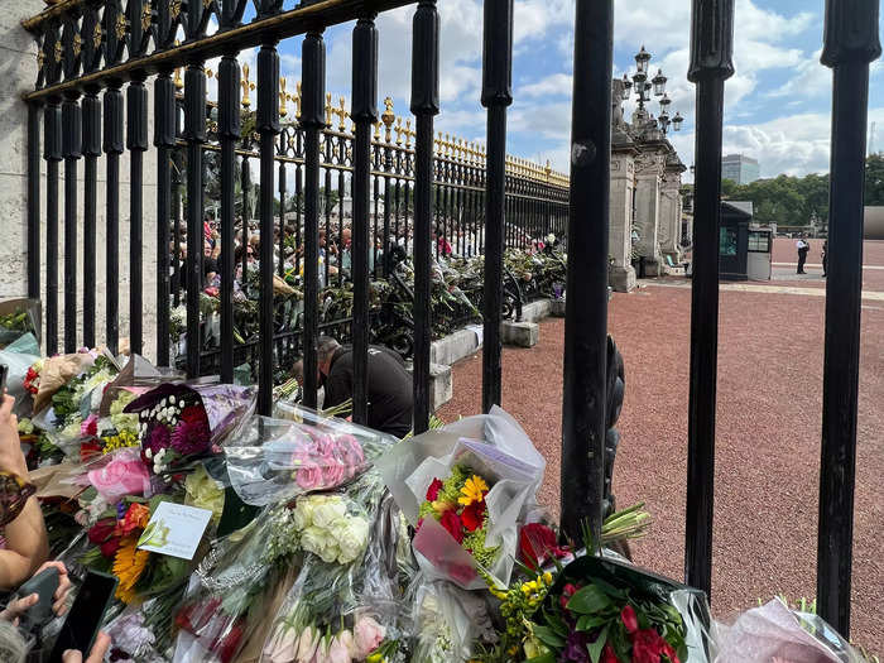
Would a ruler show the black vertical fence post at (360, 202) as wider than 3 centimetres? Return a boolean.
true
